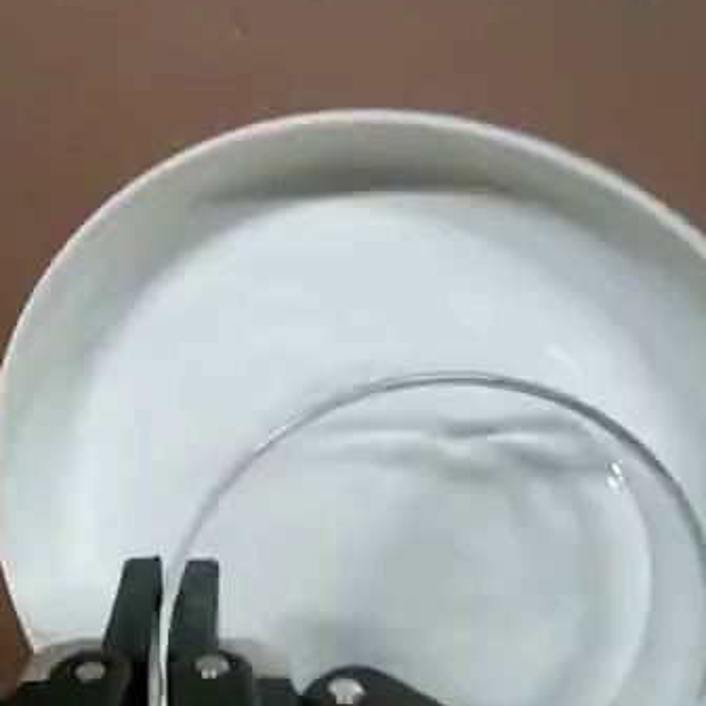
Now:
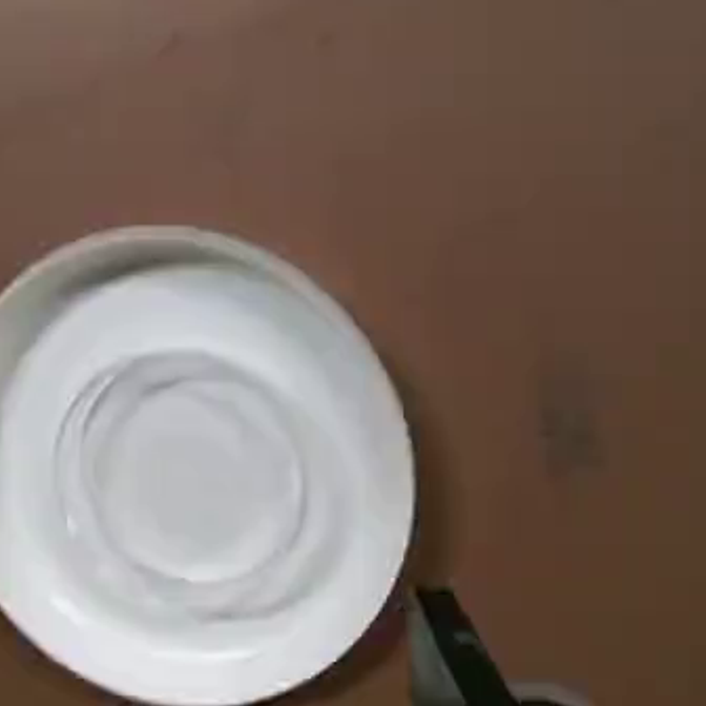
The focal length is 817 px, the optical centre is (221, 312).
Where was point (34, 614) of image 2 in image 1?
hidden
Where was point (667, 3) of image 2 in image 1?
out of view
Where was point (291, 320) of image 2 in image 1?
[670, 340]
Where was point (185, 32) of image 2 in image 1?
out of view
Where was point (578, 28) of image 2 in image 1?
out of view
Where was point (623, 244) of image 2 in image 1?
out of view
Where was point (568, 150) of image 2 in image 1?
out of view
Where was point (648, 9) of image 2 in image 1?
out of view
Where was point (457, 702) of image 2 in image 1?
on the gripper
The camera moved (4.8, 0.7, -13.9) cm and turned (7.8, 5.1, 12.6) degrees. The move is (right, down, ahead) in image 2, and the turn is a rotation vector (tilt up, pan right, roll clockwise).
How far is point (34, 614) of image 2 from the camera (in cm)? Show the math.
Same point in image 1: hidden, so can't triangulate
Depth by eye ≈ 33.4 cm
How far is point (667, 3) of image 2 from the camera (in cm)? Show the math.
Same point in image 1: out of view, so can't triangulate
Depth by eye ≈ 26.2 cm
